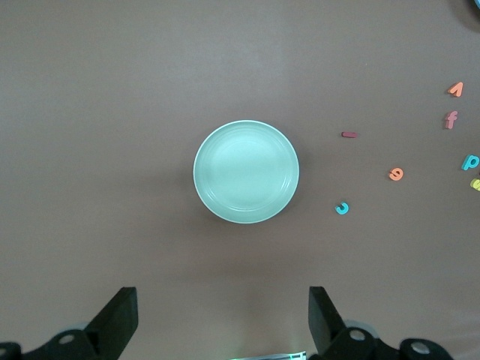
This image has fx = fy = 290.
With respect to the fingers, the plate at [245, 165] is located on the right.
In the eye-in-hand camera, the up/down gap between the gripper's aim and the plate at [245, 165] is 0.06 meters up.
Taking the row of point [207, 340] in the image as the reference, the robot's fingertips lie above it.
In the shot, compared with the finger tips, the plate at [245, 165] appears higher.
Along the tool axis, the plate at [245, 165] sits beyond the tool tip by 0.41 meters.
